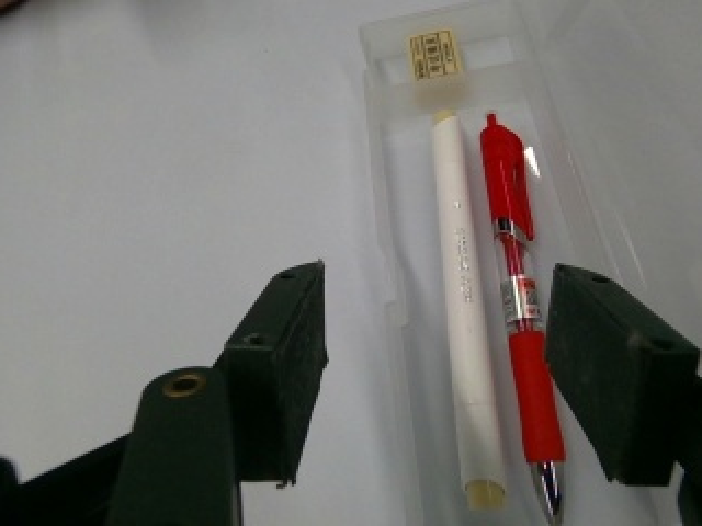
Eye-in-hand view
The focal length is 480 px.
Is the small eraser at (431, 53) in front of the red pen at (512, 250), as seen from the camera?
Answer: no
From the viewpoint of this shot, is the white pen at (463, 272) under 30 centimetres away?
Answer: yes
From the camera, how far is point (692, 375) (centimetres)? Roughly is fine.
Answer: 6 centimetres.
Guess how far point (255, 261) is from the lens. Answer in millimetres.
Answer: I'd say 197 millimetres.
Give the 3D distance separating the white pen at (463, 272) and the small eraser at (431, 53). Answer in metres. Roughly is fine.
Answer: About 0.11 metres, straight-line.
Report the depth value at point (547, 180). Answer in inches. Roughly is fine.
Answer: 7 inches, roughly.
